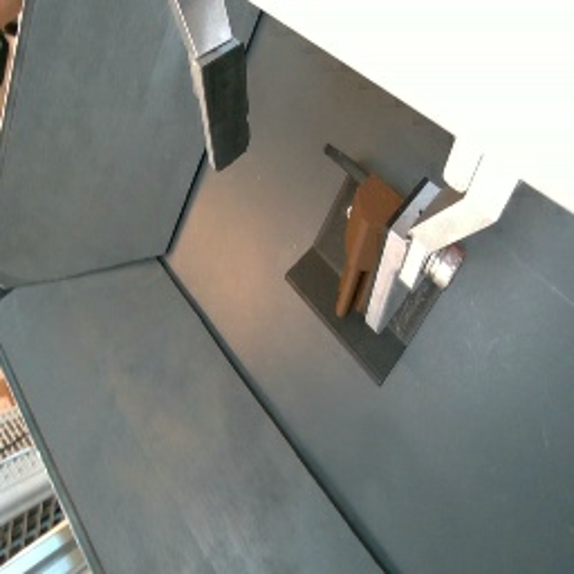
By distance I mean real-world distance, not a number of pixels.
The distance of the spot at column 523, row 341 from the spot at column 245, row 447 is about 28 cm.
The spot at column 263, row 21 sits 39 cm from the camera.
The depth of the spot at column 436, row 357 is 32 cm.
Between the spot at column 245, row 447 and the spot at column 545, row 440, the one lying at greater depth is the spot at column 245, row 447.
The distance between the lens and the spot at column 523, row 341 is 28 cm.
From the look of it, the spot at column 362, row 140 is 34 cm from the camera.
Taking depth into account, the spot at column 263, row 21 and the spot at column 436, row 357 are 32 cm apart.
Straight-line distance, the spot at column 545, row 440 to the spot at column 366, row 458: 15 cm.
